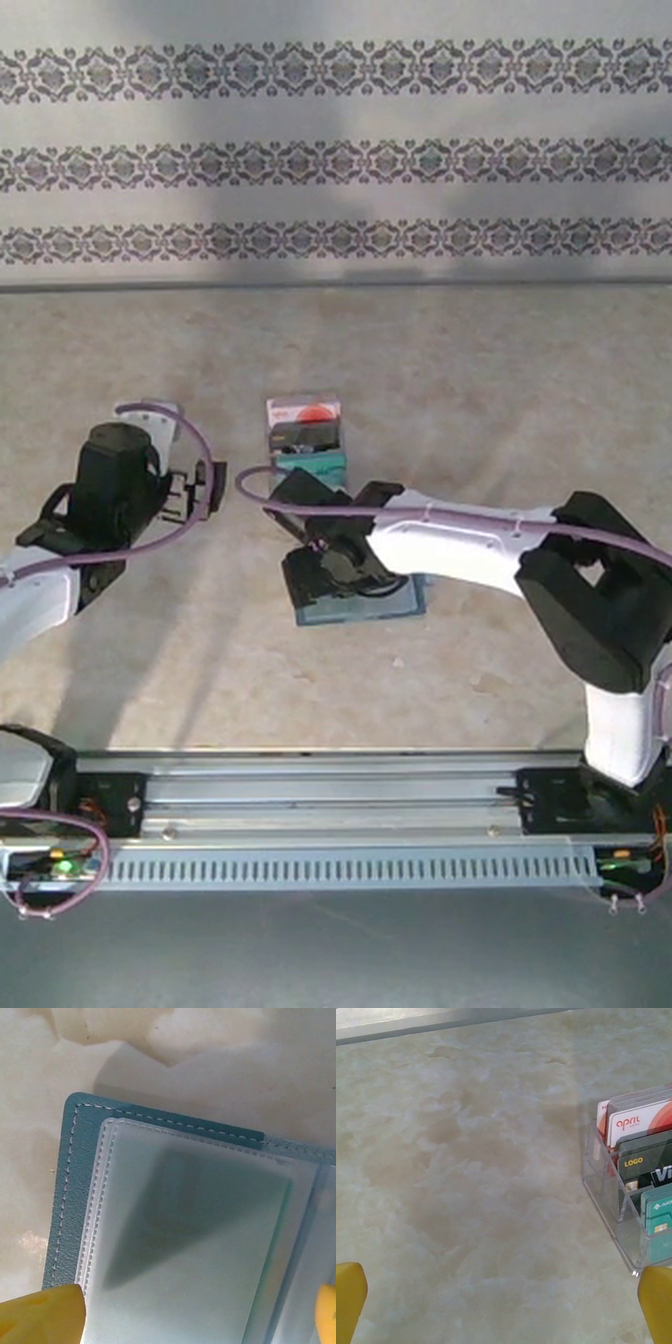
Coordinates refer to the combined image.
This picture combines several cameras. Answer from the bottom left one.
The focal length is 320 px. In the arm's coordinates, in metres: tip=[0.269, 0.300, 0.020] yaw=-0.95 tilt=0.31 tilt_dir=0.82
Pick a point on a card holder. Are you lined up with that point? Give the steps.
Card holder: at (62, 1194)
Going straight down, the gripper lands at: (201, 1296)
Offset right in the image ~ -0.042 m
Offset up in the image ~ 0.031 m
Image right, in the arm's axes = (cos(yaw), sin(yaw)) = (cos(-0.95), sin(-0.95)) = (0.582, -0.813)
Image up, in the arm's axes = (-sin(yaw), cos(yaw)) = (0.813, 0.582)
Move = offset right * image right + offset up * image up = -0.042 * (0.582, -0.813) + 0.031 * (0.813, 0.582) = (0.001, 0.052) m
New position = tip + move = (0.269, 0.300) + (0.001, 0.052) = (0.270, 0.352) m
Length of the move = sqrt(0.001**2 + 0.052**2) = 0.052 m
Lined up (within 0.02 m)? 0.052 >= 0.02, so no
